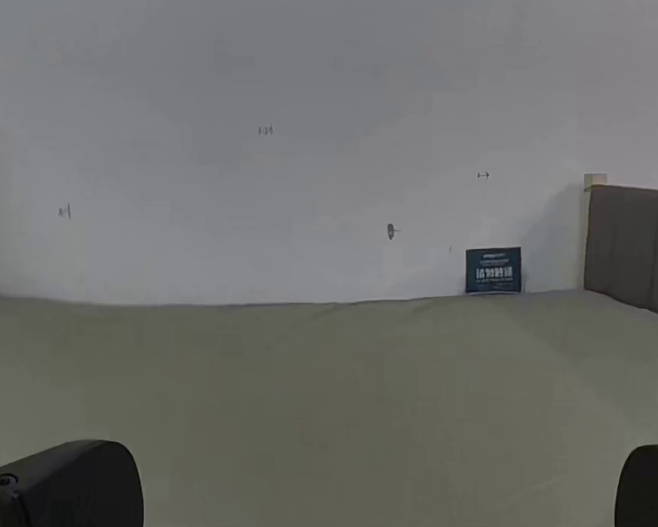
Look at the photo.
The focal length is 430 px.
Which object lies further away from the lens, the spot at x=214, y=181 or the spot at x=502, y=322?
spot at x=214, y=181
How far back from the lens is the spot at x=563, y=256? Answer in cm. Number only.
117.9
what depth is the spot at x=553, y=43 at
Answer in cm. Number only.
104.7
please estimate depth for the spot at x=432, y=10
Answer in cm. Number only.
103.3
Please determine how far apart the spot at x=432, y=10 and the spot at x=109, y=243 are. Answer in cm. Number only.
113.9
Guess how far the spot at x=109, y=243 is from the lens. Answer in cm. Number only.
115.5
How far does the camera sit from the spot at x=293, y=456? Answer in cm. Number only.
49.6
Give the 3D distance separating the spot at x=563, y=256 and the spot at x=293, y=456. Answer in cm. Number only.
106.1
